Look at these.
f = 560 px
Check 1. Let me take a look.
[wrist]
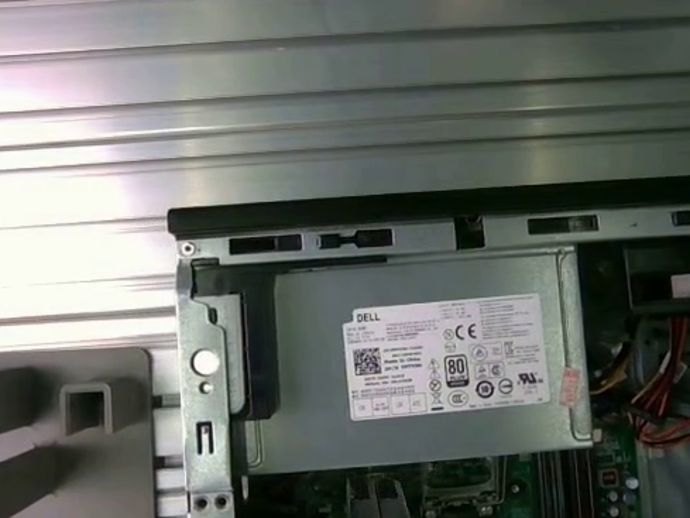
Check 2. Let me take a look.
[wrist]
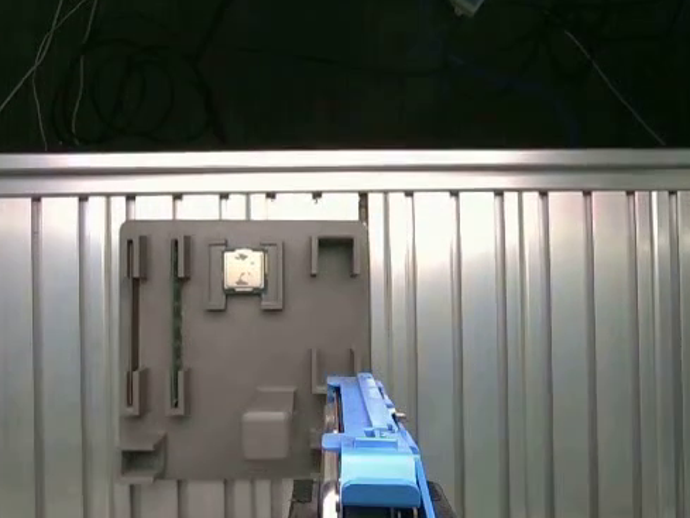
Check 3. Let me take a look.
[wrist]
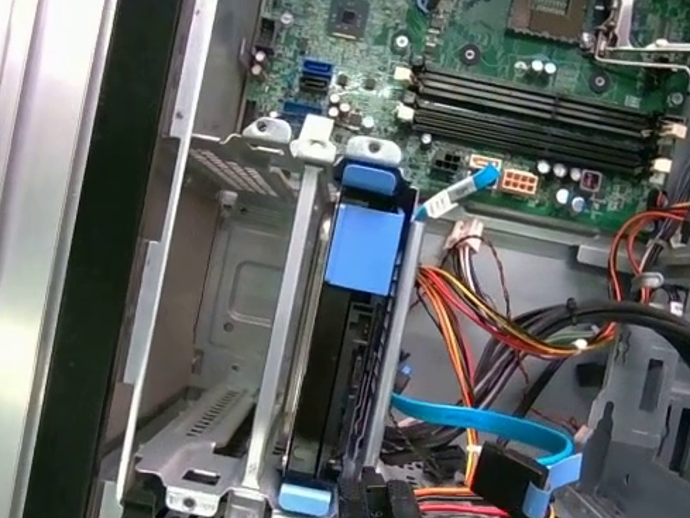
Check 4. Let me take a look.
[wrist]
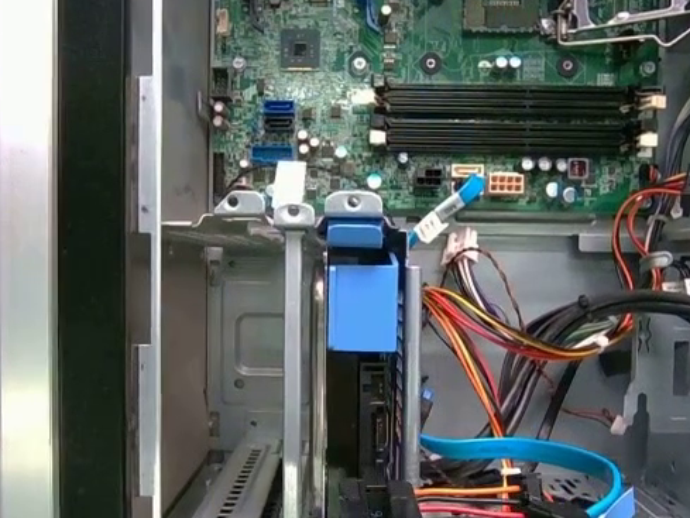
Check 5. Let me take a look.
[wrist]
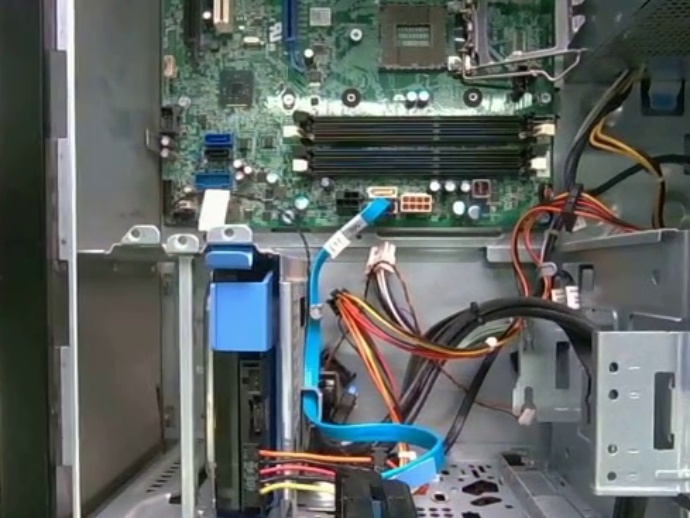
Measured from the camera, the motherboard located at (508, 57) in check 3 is 32.1 centimetres away.
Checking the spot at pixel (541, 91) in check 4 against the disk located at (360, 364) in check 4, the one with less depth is the disk located at (360, 364) in check 4.
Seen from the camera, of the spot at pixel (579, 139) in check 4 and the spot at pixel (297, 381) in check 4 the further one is the spot at pixel (579, 139) in check 4.
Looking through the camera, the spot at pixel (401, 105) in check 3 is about 29.9 centimetres away.
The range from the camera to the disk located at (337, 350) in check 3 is 18.3 centimetres.
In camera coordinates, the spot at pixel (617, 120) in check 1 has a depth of 39.3 centimetres.
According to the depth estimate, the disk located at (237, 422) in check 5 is 21.4 centimetres from the camera.
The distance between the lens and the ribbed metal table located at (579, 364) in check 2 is 48.9 centimetres.
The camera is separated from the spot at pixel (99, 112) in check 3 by 16.4 centimetres.
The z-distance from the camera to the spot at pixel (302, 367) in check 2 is 46.7 centimetres.
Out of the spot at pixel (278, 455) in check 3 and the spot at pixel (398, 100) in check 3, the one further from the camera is the spot at pixel (398, 100) in check 3.
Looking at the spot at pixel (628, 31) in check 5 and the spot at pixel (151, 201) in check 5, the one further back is the spot at pixel (151, 201) in check 5.
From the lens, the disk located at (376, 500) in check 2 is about 12.2 centimetres away.
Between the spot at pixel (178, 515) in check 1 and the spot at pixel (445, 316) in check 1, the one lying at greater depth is the spot at pixel (178, 515) in check 1.
